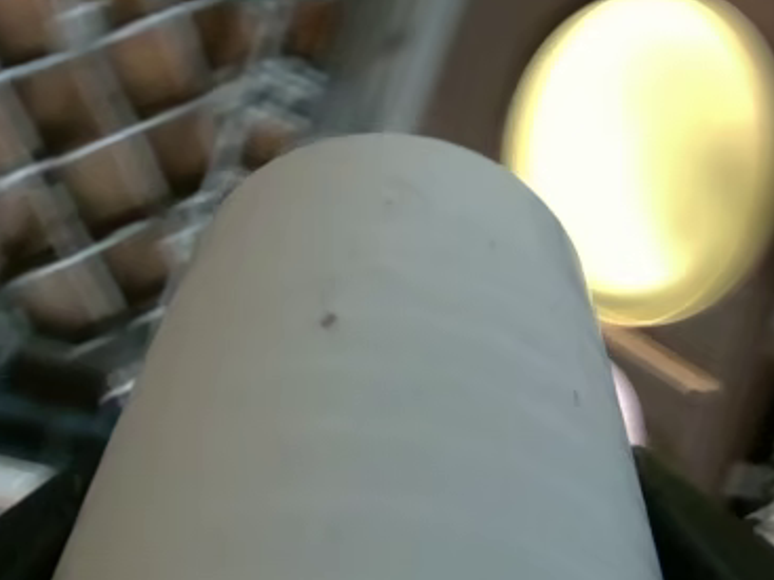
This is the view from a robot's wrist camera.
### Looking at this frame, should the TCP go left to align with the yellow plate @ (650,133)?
no

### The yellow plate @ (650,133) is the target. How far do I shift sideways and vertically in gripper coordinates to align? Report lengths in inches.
7 inches to the right and 2 inches down

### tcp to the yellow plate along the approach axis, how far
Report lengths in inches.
13 inches

